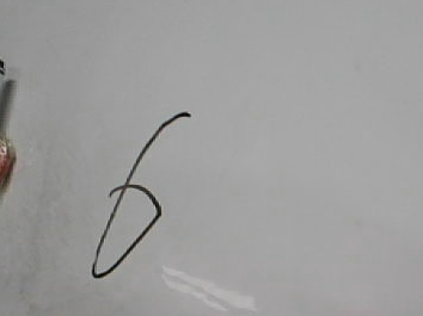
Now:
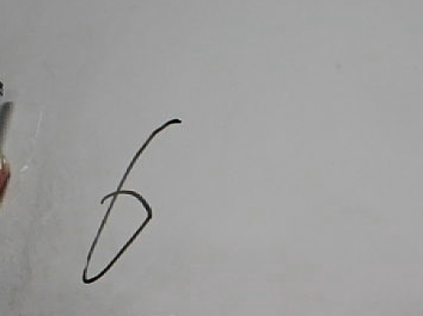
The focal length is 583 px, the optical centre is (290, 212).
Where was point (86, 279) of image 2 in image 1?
[96, 274]
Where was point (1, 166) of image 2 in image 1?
[6, 150]
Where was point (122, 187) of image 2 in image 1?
[130, 181]
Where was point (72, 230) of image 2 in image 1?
[80, 222]
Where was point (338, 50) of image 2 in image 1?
[354, 49]
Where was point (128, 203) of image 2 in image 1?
[137, 198]
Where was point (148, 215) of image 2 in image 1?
[158, 212]
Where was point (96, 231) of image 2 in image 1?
[104, 225]
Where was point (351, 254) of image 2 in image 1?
[363, 268]
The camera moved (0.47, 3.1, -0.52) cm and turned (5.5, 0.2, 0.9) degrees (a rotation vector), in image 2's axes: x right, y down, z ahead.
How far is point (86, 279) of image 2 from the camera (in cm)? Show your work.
Same point in image 1: (96, 274)
Lens distortion: small
Corrected for the turn = (96, 274) rotated by (-5.5, -0.2, -0.9) degrees = (92, 335)
Parallax in y = 335 - 279 = 56 px
Pixels from centre = 335 - 212 = 123 px
Depth = (focal length · move down - pixels from centre · move ahead) / parallax = (583 · 3.1 - 123 · (-0.52)) / 56 = (1807.3 - (-63.96)) / 56 = 1871.26 / 56 = 33.4 cm
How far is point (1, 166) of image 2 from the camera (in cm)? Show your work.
Same point in image 1: (6, 150)
Lens distortion: small
Corrected for the turn = (6, 150) rotated by (-5.5, -0.2, -0.9) degrees = (4, 211)
Parallax in y = 211 - 166 = 45 px
Pixels from centre = 211 - 212 = -1 px
Depth = (focal length · move down - pixels from centre · move ahead) / parallax = (583 · 3.1 - (-1) · (-0.52)) / 45 = (1807.3 - 0.52) / 45 = 1806.78 / 45 = 40.2 cm
